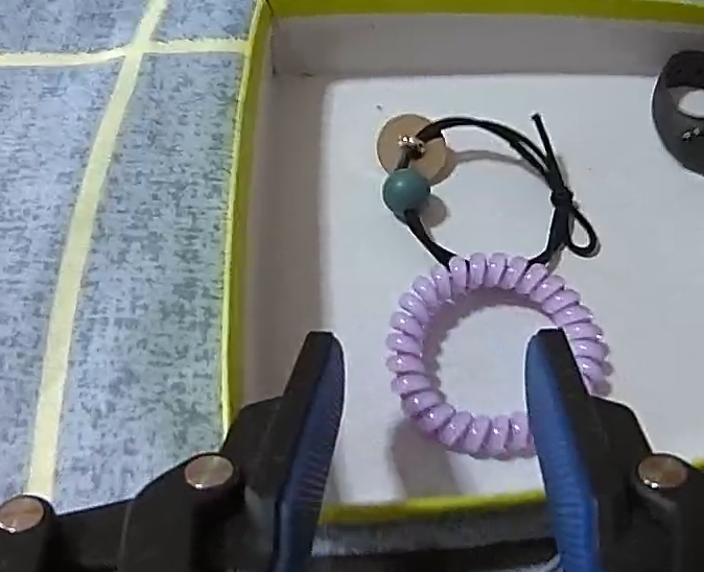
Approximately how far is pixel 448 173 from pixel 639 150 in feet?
0.218

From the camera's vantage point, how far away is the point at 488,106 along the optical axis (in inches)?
7.94

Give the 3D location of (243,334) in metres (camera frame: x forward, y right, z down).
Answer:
(0.141, -0.024, 0.011)

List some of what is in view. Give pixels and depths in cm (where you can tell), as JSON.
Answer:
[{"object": "teal bead", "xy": [406, 193], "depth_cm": 17.2}, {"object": "purple coil bracelet", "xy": [494, 354]}]

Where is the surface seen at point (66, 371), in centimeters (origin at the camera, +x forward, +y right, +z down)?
(15.7, -7.5, 2.4)

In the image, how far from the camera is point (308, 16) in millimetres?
190

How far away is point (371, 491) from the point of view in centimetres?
14.4

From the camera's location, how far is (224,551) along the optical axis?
0.074 metres

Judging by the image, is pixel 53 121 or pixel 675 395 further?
pixel 53 121

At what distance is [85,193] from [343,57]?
94mm

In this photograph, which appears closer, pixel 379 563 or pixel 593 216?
pixel 379 563

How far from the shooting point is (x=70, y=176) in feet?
0.611

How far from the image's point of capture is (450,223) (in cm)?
17.9

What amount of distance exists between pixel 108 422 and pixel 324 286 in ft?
0.220

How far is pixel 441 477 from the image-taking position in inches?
5.73

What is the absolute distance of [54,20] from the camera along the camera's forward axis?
22.6cm

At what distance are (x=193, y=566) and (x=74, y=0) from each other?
0.792 feet

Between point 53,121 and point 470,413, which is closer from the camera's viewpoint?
point 470,413
